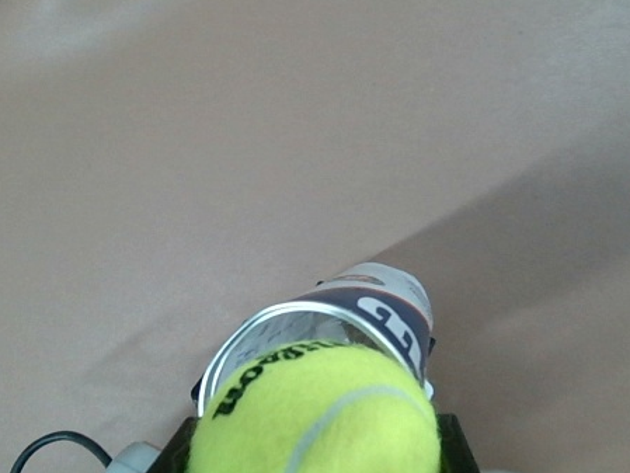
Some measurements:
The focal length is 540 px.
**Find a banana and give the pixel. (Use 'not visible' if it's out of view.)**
not visible

**Locate the ball with one point. (Use 'not visible' if it's out of view.)**
(312,462)

**Let me know the depth of point (265,294). No need to be exact. Don't use digits.**
thirty-nine centimetres

